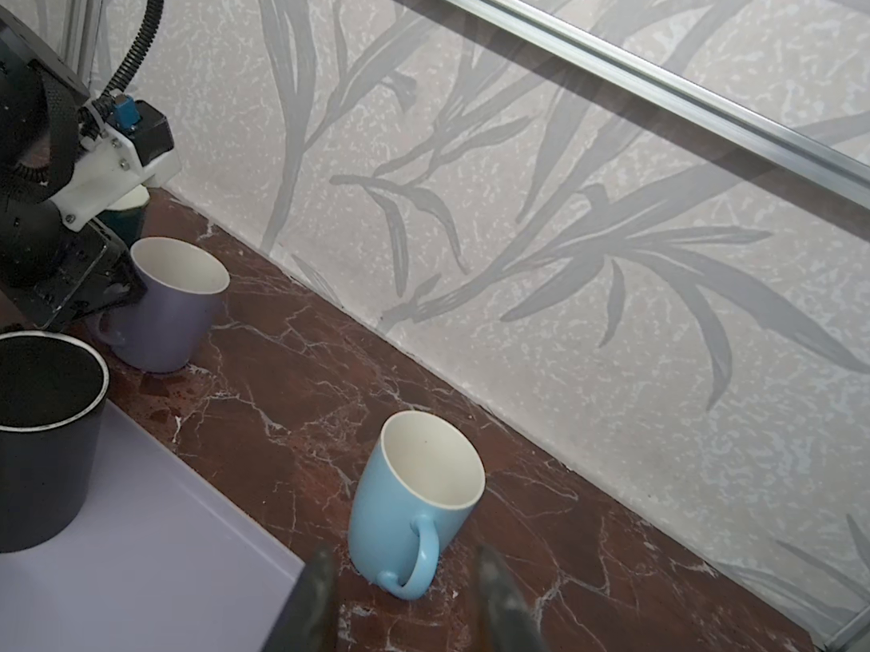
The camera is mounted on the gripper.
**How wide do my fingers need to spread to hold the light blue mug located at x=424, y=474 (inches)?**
3.0

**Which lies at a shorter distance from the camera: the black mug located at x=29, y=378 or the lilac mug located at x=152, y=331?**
black mug

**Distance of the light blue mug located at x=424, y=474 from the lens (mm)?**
435

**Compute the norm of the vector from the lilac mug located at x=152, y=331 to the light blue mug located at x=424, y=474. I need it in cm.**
25.7

